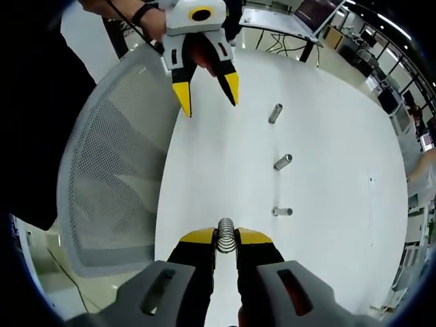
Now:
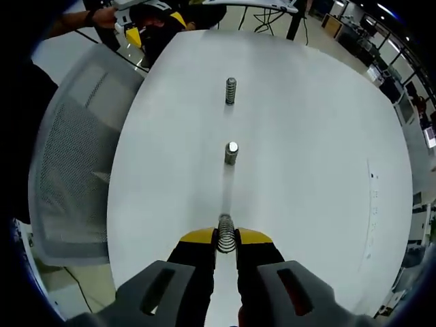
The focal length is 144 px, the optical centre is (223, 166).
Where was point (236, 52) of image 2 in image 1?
[267, 75]
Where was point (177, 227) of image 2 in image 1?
[237, 222]
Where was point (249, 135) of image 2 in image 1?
[288, 148]
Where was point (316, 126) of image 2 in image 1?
[330, 142]
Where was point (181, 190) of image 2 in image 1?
[241, 190]
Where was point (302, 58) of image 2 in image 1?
[317, 82]
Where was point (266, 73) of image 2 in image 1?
[293, 97]
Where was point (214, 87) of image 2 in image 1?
[257, 106]
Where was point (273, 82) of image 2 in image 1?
[299, 105]
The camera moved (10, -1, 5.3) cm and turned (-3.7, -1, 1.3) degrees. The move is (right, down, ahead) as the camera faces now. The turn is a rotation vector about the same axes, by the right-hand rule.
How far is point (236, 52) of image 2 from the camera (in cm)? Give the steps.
Match in image 1: (267, 75)
Lens distortion: too large to triangulate
Depth ≈ 28.7 cm
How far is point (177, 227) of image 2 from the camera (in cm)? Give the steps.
Match in image 1: (237, 222)
Lens distortion: too large to triangulate
Depth ≈ 19.4 cm
